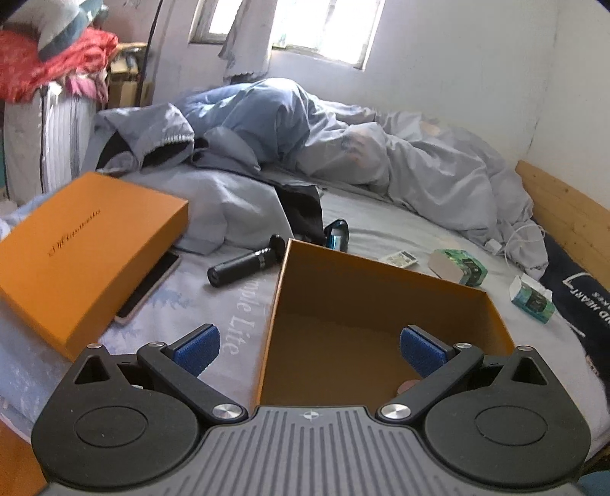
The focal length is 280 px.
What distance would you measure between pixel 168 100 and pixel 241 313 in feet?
4.319

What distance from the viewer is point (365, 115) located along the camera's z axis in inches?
41.79

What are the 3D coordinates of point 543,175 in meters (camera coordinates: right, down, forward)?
(1.159, -0.441, 1.040)

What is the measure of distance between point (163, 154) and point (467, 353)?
1.769 ft

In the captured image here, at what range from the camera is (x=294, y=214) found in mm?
529

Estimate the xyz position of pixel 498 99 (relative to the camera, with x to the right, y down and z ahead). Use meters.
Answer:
(0.969, -0.857, 1.074)

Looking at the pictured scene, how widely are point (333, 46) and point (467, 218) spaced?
40.03 inches

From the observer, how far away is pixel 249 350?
29.6 centimetres

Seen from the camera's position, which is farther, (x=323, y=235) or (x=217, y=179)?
(x=323, y=235)

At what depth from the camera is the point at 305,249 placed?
29.7 centimetres

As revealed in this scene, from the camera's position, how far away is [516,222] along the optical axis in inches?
35.11

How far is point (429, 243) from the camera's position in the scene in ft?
2.289

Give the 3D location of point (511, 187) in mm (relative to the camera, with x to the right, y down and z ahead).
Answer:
(831, -316, 960)

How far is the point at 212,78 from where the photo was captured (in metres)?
1.065

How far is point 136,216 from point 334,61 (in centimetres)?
118.6

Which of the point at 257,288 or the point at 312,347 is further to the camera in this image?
the point at 257,288

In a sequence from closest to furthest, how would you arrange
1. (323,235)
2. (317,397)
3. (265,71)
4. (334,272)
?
1. (317,397)
2. (334,272)
3. (323,235)
4. (265,71)

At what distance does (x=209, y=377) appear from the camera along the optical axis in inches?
9.98

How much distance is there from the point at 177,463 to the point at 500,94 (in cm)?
170.2

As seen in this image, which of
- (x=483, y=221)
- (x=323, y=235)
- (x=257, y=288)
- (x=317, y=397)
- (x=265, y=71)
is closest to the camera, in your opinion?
(x=317, y=397)

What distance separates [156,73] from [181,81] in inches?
6.61

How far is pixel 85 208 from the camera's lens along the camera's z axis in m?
0.311
